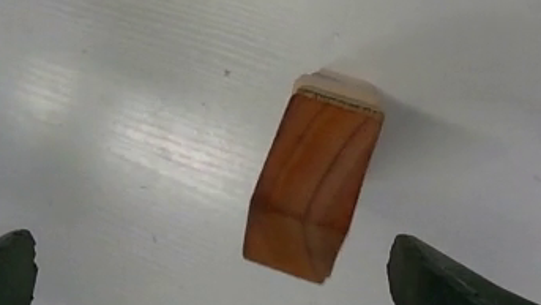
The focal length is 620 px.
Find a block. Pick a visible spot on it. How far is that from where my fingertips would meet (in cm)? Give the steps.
Where the fingertips would meet: pixel (209, 247), depth: about 14.9 cm
Block: pixel (308, 188), depth: about 20.6 cm
Ahead = object depth - fingertip depth = 20.6 - 14.9 = 5.7 cm
Right of the fingertips: about 3.1 cm
Down from the fingertips: about -1.2 cm
Distance = sqrt(ahead^2 + right^2 + down^2) = sqrt(5.7^2 + 3.1^2 + (-1.2)^2) = 6.6 cm
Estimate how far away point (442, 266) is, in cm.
11.9
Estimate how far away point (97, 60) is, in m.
0.369
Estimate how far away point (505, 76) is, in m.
0.326
